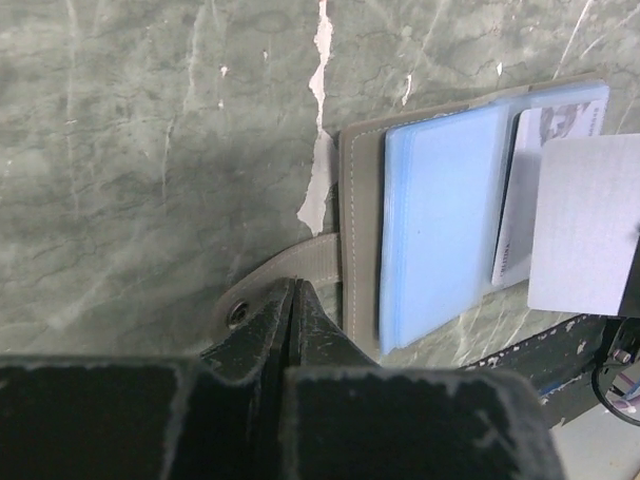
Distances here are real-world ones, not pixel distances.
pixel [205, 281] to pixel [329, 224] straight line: 1.9 in.
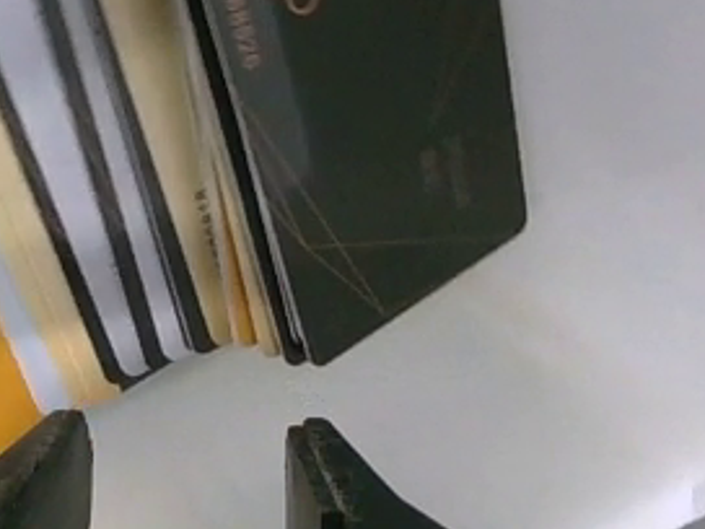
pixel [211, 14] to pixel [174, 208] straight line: 1.4 in.
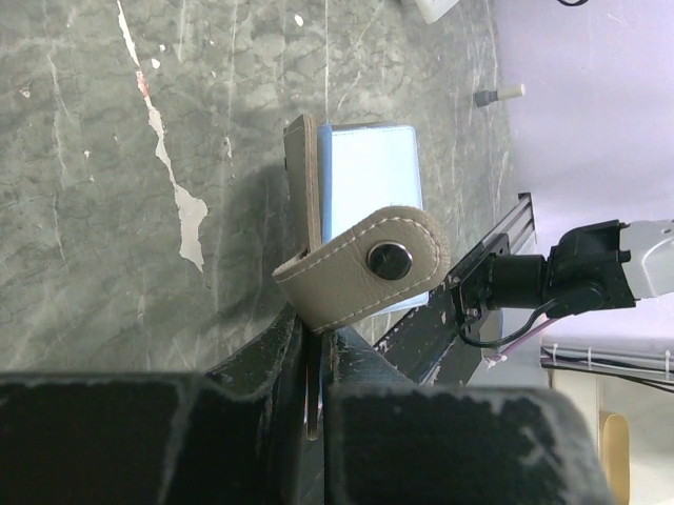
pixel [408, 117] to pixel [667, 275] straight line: 10.7 in.
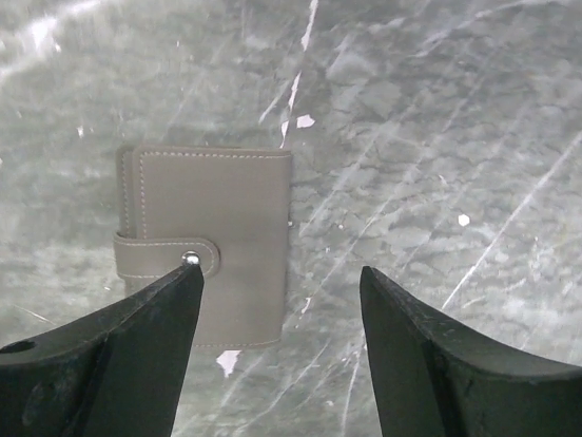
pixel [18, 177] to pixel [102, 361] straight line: 6.0 in.
